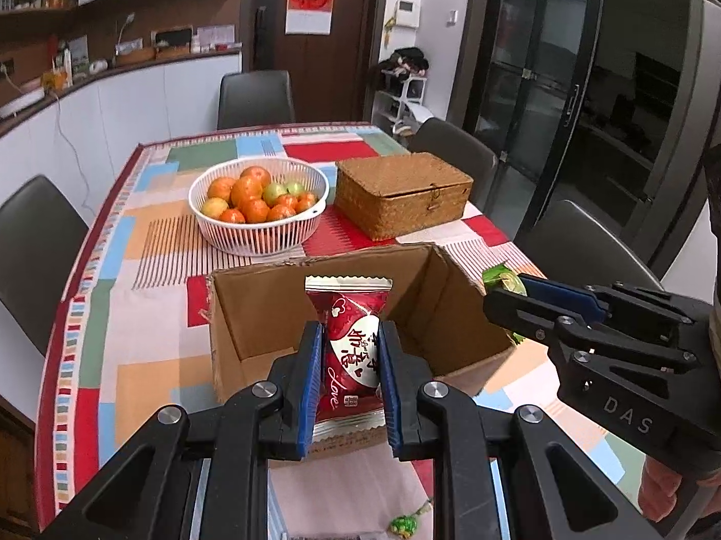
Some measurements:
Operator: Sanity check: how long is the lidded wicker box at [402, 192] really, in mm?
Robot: 291
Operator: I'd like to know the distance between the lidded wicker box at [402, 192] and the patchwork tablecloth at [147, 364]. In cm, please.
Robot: 47.6
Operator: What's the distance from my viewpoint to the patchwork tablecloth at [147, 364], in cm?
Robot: 32.9
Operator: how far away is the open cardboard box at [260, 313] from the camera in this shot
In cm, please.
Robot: 31.2
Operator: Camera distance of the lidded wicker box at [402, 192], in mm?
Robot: 535
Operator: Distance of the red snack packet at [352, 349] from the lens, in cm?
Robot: 11.0
